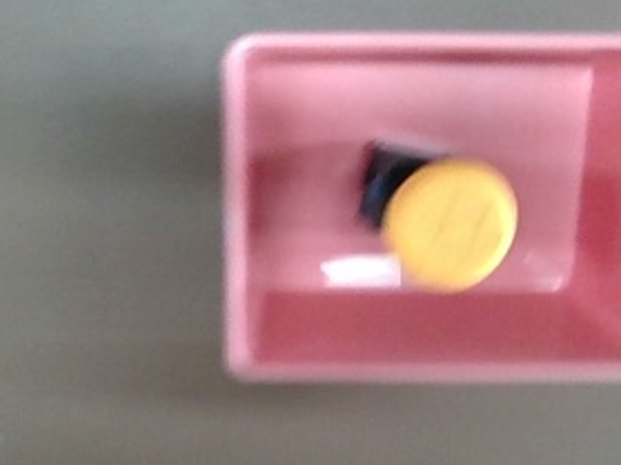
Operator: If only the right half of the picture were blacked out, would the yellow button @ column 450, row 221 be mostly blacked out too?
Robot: Yes.
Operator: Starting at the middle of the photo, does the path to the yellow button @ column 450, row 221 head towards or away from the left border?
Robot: Away from.
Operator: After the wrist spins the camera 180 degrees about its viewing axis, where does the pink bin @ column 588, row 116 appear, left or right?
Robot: Left.
